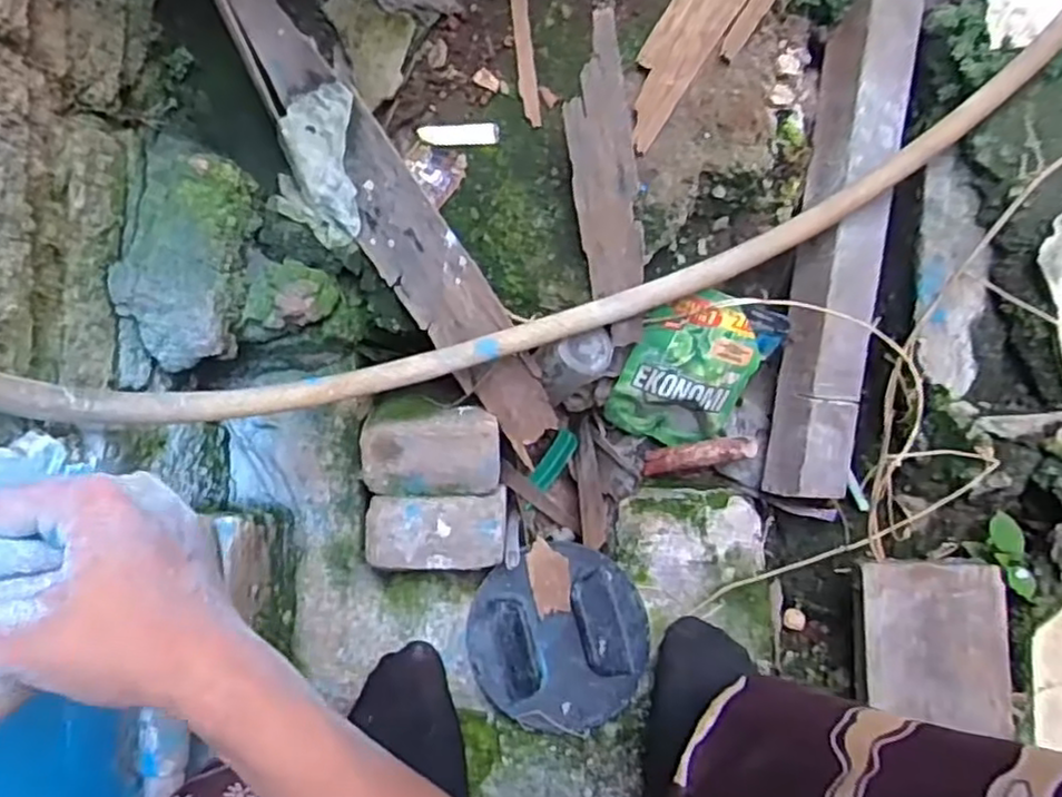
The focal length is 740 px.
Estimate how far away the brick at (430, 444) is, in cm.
60.3
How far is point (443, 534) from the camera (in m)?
0.560
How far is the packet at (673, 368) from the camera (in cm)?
61.8
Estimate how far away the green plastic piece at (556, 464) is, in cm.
71.1
